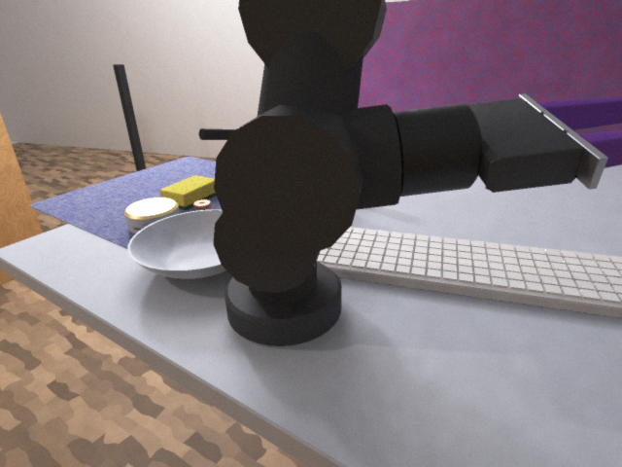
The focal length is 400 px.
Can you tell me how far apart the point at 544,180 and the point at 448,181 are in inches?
2.50

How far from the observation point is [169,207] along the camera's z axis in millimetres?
664

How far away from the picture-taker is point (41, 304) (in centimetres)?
167.7

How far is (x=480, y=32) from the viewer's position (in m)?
1.151

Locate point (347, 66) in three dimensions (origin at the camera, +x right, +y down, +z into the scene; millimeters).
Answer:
(26, -121, 292)

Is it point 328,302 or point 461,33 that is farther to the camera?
point 461,33

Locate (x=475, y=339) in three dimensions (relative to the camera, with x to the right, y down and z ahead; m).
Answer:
(0.172, 0.110, 0.421)

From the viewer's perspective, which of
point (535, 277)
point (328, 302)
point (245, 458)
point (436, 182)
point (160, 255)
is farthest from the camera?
point (245, 458)

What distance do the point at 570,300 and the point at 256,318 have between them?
1.149ft

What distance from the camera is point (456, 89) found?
124.4 cm

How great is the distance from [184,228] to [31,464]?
90.8 centimetres

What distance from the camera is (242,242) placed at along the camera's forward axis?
37.8 centimetres

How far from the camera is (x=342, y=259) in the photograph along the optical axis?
540 mm

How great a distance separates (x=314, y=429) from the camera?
329 millimetres

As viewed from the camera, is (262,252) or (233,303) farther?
(233,303)

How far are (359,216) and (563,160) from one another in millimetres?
443

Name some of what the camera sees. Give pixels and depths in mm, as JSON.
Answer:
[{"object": "keyboard", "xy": [480, 269], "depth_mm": 509}, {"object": "can", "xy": [149, 212], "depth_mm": 648}, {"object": "sponge", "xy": [190, 191], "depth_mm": 744}, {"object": "bowl", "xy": [179, 245], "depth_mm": 605}]

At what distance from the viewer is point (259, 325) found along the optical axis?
404mm
